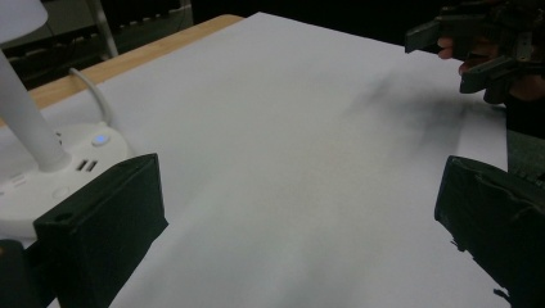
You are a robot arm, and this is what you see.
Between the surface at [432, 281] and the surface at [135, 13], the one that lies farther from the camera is the surface at [135, 13].
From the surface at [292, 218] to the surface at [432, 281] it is 11.7 centimetres.
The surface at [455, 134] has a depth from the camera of 34.1 centimetres.
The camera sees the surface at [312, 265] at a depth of 21.6 centimetres.
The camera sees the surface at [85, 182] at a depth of 22.7 centimetres.
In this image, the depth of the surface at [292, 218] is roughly 24.5 centimetres.
